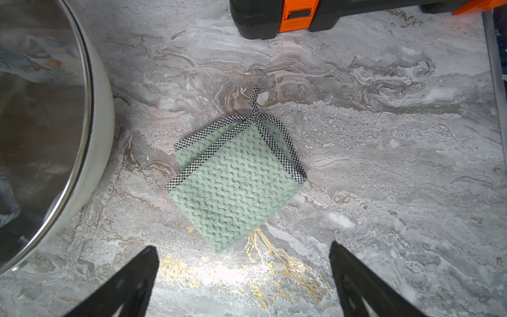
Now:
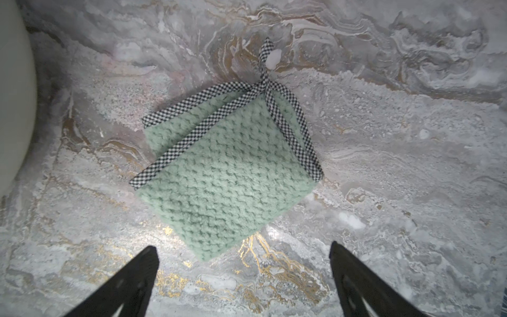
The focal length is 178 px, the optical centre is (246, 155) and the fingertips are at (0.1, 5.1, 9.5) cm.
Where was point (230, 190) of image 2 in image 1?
[235, 193]
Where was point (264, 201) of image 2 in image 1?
[261, 201]
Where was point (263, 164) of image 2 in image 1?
[258, 172]
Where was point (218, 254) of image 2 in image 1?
[228, 247]
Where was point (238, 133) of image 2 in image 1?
[239, 150]
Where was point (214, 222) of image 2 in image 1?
[224, 219]
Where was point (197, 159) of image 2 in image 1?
[210, 170]
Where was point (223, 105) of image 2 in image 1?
[227, 132]
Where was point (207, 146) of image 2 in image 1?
[217, 161]
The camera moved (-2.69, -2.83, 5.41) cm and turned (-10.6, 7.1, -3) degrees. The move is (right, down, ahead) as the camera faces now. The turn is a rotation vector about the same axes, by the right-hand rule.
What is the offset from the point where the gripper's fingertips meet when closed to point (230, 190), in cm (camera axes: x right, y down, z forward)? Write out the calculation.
Same point in image 1: (235, 193)
Lens distortion: small
With the camera's turn undone = (235, 193) rotated by (10.6, -7.1, 3) degrees = (212, 159)
Parallax in y = 159 - 190 = -31 px
Pixels from centre = 159 - 155 = 4 px
Depth = (focal length * move down - pixels from centre * move ahead) / parallax = (178 * (-2.83) - 4 * 5.41) / (-31) = (-503.74 - 21.64) / (-31) = -525.38 / (-31) = 16.9 cm
Right of the camera ~ -1.5 cm
Down from the camera ~ 3.1 cm
From the fingertips = (right, down, depth) - fingertips = (-1.5, 3.1, 16.9) - (0.1, 5.1, 9.5) = (-1.6, -2.0, 7.4) cm
Is that point where the fingertips would close? no
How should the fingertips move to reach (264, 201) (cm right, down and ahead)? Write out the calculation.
Same point in image 1: (261, 201)
Lens distortion: small
With the camera's turn undone = (261, 201) rotated by (10.6, -7.1, 3) degrees = (237, 167)
Parallax in y = 167 - 201 = -34 px
Pixels from centre = 167 - 155 = 12 px
Depth = (focal length * move down - pixels from centre * move ahead) / parallax = (178 * (-2.83) - 12 * 5.41) / (-34) = (-503.74 - 64.92) / (-34) = -568.66 / (-34) = 16.7 cm
Right of the camera ~ 1.8 cm
Down from the camera ~ 4.0 cm
From the fingertips = (right, down, depth) - fingertips = (1.8, 4.0, 16.7) - (0.1, 5.1, 9.5) = (1.7, -1.1, 7.2) cm
Is that point where the fingertips would close? no
